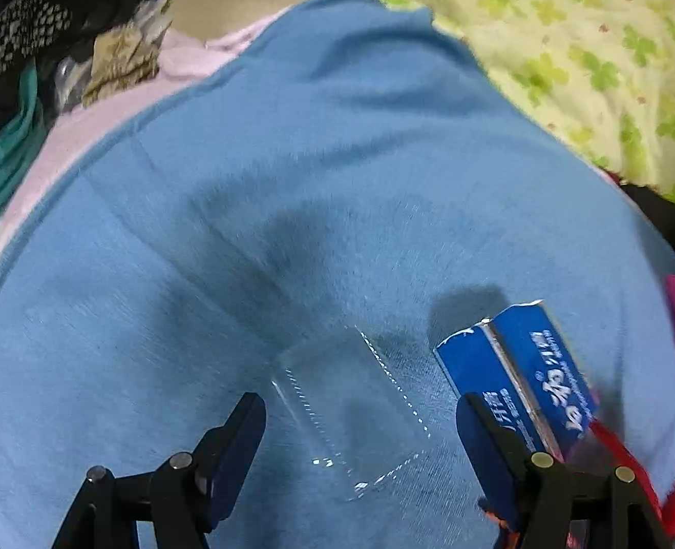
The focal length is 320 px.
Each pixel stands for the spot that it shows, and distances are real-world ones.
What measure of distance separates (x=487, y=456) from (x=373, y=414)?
0.282ft

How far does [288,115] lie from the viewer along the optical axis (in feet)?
0.878

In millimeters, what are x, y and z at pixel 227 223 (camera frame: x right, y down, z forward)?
(-72, -35, 196)

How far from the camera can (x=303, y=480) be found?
0.430 ft

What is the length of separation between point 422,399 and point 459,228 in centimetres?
13.2

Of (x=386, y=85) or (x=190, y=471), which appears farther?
(x=386, y=85)

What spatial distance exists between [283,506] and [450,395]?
111mm

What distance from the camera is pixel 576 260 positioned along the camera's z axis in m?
0.237

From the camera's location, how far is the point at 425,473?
0.451ft

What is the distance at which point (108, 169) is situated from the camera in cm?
21.0

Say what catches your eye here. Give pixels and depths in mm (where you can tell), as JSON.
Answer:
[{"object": "pale pink sheet", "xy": [103, 117]}, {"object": "blue blanket", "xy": [267, 179], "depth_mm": 219}]

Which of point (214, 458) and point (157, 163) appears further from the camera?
point (157, 163)

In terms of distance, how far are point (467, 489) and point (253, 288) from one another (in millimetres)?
169

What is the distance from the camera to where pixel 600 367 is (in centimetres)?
17.9

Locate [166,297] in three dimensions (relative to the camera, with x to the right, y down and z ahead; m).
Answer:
(-0.101, 0.011, 0.166)

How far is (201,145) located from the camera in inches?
9.22

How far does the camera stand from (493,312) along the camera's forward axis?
191mm

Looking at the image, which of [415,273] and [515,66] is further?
[515,66]
